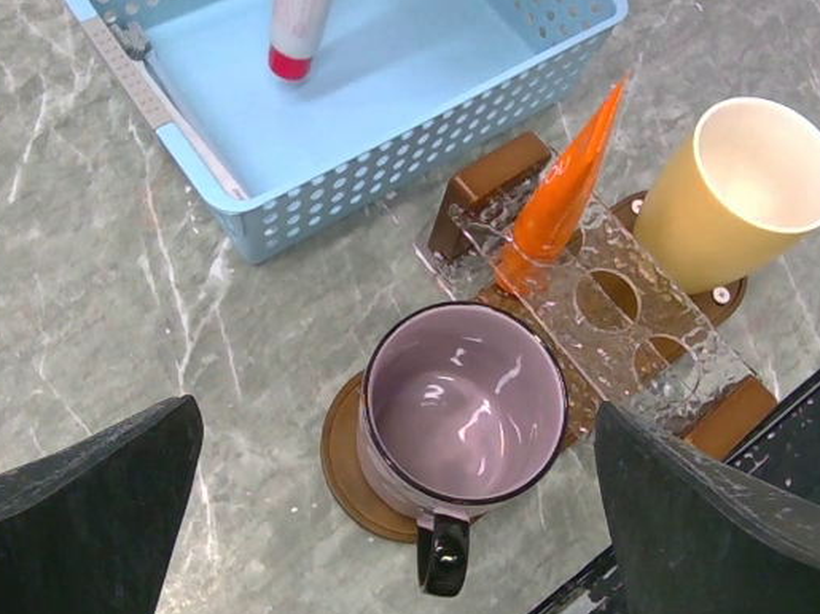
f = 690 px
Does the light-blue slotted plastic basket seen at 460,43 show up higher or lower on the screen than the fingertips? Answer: The light-blue slotted plastic basket seen at 460,43 is higher in the picture.
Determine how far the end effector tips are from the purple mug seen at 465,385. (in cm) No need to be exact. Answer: The purple mug seen at 465,385 is 21 centimeters away.
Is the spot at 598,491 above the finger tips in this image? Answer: No.
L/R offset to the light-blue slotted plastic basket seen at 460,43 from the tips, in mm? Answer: 30 millimeters right, approximately.
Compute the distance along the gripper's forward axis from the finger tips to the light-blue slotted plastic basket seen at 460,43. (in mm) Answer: The light-blue slotted plastic basket seen at 460,43: 405 millimeters.
